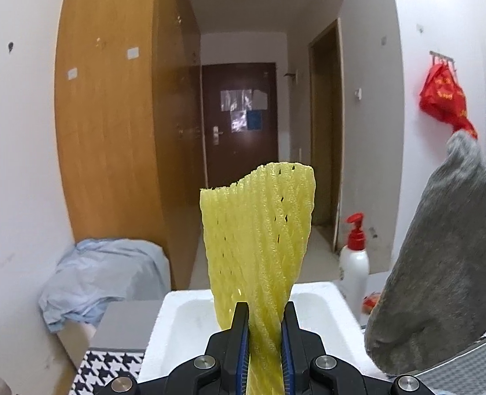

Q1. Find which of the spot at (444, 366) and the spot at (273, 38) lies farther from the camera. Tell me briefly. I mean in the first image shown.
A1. The more distant is the spot at (273, 38).

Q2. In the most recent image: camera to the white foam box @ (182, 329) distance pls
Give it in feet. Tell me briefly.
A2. It's 0.8 feet away.

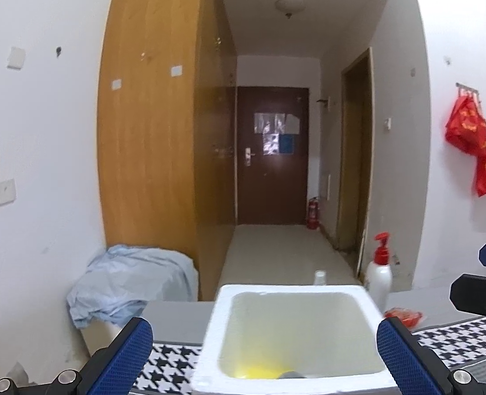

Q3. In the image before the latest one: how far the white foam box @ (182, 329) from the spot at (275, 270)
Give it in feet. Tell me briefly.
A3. Close to 0.6 feet.

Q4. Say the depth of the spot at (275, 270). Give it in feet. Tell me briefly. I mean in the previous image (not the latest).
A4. It's roughly 0.3 feet from the lens.

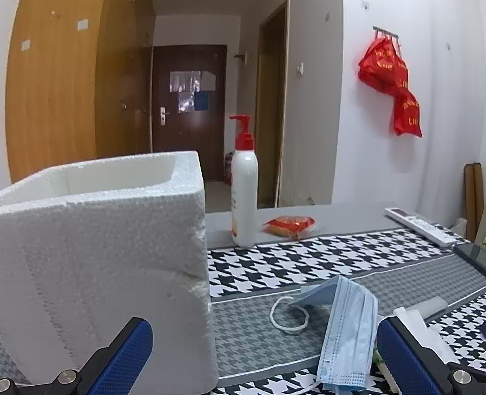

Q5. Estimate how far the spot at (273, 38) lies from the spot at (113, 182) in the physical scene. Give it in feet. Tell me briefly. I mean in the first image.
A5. Approximately 10.8 feet.

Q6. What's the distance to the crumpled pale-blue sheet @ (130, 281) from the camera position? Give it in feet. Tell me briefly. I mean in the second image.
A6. 3.8 feet, roughly.

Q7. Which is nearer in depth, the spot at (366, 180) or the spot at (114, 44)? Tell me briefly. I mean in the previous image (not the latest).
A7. Should be the spot at (114, 44).

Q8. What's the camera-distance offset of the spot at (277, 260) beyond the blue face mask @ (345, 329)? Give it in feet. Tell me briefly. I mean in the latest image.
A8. Just about 0.6 feet.

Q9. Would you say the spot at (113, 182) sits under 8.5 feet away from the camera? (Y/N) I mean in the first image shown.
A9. Y.

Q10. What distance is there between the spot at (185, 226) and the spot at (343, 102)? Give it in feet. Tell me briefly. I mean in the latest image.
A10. My estimate is 4.7 feet.

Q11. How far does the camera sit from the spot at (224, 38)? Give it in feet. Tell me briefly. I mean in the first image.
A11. Close to 11.3 feet.

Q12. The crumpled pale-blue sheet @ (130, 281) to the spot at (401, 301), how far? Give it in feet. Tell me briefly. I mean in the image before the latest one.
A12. About 3.7 feet apart.

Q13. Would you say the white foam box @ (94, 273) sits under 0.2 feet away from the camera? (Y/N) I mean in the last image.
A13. N.

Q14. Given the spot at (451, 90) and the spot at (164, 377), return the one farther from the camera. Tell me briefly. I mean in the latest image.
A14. The spot at (451, 90) is farther.

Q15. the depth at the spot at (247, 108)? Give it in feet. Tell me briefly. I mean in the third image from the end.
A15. It's 12.1 feet away.

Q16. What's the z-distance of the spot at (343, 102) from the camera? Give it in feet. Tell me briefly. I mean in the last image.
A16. Estimated at 4.4 feet.

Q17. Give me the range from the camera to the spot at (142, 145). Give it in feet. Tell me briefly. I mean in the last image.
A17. 9.7 feet from the camera.

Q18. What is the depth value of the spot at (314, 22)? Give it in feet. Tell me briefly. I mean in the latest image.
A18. Maybe 4.9 feet.

